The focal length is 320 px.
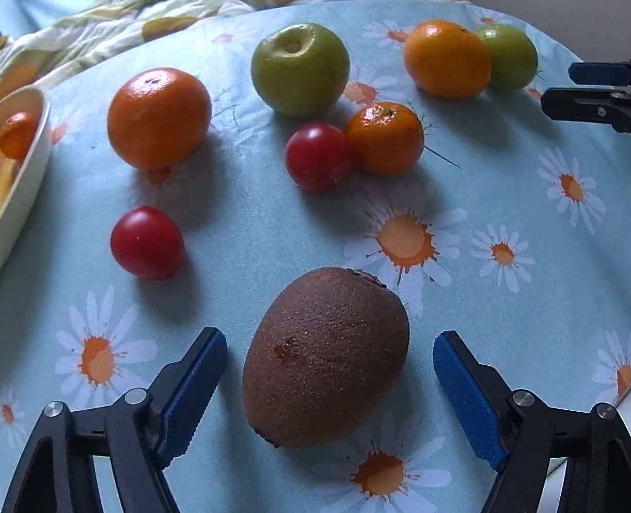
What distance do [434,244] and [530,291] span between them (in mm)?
56

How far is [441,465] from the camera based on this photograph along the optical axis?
0.100 m

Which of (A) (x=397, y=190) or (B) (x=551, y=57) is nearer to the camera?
(A) (x=397, y=190)

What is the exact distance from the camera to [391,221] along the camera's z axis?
0.144 meters

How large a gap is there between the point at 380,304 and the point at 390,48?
208 mm

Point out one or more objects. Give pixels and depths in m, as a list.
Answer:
- kiwi [326, 359]: 0.086 m

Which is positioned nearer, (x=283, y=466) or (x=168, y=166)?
(x=283, y=466)

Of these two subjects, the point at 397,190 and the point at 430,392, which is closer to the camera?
the point at 430,392

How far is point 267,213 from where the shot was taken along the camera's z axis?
0.145 metres

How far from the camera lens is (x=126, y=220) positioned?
11.5cm

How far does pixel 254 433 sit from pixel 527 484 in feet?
0.316

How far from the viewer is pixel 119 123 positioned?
120 mm

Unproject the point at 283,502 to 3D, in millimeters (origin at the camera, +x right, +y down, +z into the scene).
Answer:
(-14, 95, 96)

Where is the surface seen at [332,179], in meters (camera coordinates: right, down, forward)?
(0.007, -0.033, 0.134)

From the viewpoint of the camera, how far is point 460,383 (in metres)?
0.086

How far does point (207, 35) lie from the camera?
0.697ft

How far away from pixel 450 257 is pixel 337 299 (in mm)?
70

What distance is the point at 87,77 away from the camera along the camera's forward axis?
200 millimetres
